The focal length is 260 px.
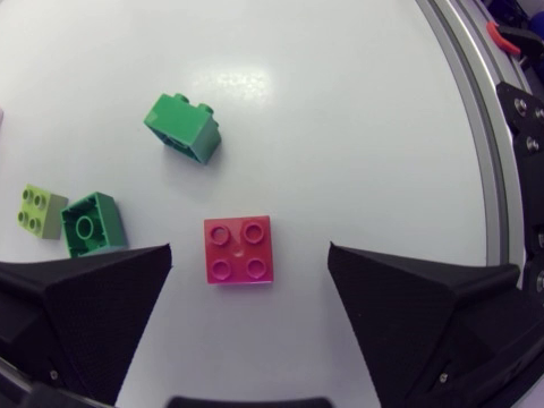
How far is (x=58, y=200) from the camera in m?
0.128

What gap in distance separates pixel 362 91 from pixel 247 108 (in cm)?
7.8

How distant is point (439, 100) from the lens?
0.156 metres

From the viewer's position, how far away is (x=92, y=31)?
0.525 feet

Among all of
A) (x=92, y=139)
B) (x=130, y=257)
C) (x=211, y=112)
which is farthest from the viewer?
(x=92, y=139)

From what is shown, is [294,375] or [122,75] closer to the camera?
[294,375]

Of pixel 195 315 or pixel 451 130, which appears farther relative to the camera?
pixel 451 130

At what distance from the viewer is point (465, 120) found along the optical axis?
0.155 meters

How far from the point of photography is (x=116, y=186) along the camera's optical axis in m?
0.140

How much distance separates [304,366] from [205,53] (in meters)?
0.214

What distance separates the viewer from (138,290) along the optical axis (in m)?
0.076

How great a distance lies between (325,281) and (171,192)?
0.332 feet

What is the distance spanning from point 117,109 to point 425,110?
0.221 metres

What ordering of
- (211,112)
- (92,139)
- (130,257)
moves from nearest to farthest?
(130,257)
(211,112)
(92,139)

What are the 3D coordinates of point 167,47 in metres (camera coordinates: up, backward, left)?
(0.118, -0.156, 0.078)

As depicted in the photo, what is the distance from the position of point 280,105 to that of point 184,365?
0.557 ft

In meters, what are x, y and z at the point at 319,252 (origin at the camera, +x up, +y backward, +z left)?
(-0.027, -0.138, -0.026)

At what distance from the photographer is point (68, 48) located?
0.516ft

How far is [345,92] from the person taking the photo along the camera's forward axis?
6.02 inches

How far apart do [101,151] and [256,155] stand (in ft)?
0.348

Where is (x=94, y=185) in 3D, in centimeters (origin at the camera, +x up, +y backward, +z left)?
(1.0, -14.0, 11.6)

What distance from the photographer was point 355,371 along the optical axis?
128 millimetres

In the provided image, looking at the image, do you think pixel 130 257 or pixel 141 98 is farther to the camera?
pixel 141 98
